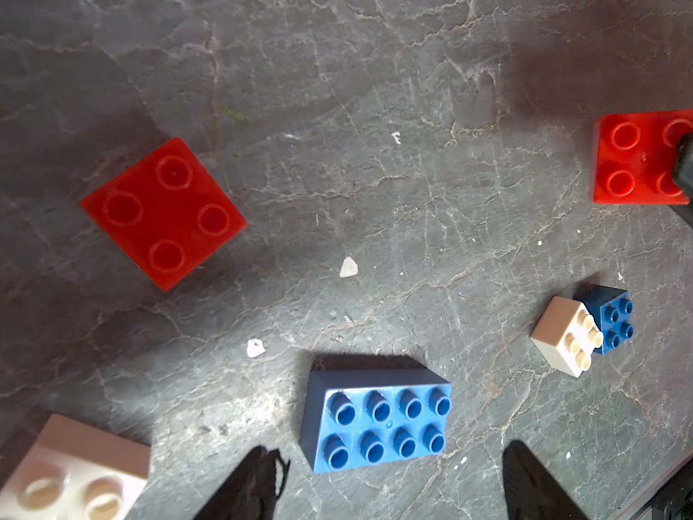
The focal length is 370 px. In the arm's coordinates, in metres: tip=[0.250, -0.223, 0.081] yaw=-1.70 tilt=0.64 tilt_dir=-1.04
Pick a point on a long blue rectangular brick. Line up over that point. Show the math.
Long blue rectangular brick: at (379, 421)
Spot straight below the gripper: (307, 370)
Error right in the image ≈ 0.022 m
Error up in the image ≈ -0.017 m
Image right, in the arm's axes = (cos(yaw), sin(yaw)) = (cos(-1.70), sin(-1.70)) = (-0.129, -0.992)
Image up, in the arm's axes = (-sin(yaw), cos(yaw)) = (0.992, -0.129)
Move = error right × image right + error up × image up = 0.022 × (-0.129, -0.992) + (-0.017) × (0.992, -0.129) = (-0.020, -0.020) m
New position = tip + move = (0.250, -0.223) + (-0.020, -0.020) = (0.230, -0.243) m
Distance to move = √((-0.020)² + (-0.020)²) = 0.028 m
Lined up before the move (within 0.02 m)? 0.028 ≥ 0.02, so no
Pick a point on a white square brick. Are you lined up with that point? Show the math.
White square brick: at (51, 500)
Spot straight below the gripper: (307, 370)
Error right in the image ≈ -0.078 m
Error up in the image ≈ -0.011 m
Image right, in the arm's axes = (cos(yaw), sin(yaw)) = (cos(-1.70), sin(-1.70)) = (-0.129, -0.992)
Image up, in the arm's axes = (-sin(yaw), cos(yaw)) = (0.992, -0.129)
Move = error right × image right + error up × image up = -0.078 × (-0.129, -0.992) + (-0.011) × (0.992, -0.129) = (-0.001, 0.079) m
New position = tip + move = (0.250, -0.223) + (-0.001, 0.079) = (0.249, -0.144) m
Distance to move = √((-0.001)² + 0.079²) = 0.079 m
Lined up (within 0.02 m)? 0.079 ≥ 0.02, so no
